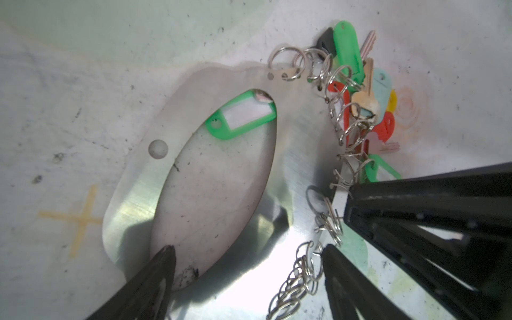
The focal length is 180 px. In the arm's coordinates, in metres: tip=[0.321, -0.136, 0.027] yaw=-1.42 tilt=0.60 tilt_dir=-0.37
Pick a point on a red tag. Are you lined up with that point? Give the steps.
Red tag: pixel (384, 129)
Spot straight below the gripper: (239, 244)
Error right in the image ≈ 0.125 m
Error up in the image ≈ 0.072 m
Image right, in the arm's axes = (cos(yaw), sin(yaw)) = (cos(-1.42), sin(-1.42)) = (0.150, -0.989)
Image up, in the arm's axes = (-sin(yaw), cos(yaw)) = (0.989, 0.150)
Move = error right × image right + error up × image up = 0.125 × (0.150, -0.989) + 0.072 × (0.989, 0.150) = (0.090, -0.113) m
New position = tip + move = (0.321, -0.136) + (0.090, -0.113) = (0.411, -0.249) m
Distance to move = √(0.090² + (-0.113)²) = 0.144 m
Lined up (within 0.02 m)? 0.144 ≥ 0.02, so no
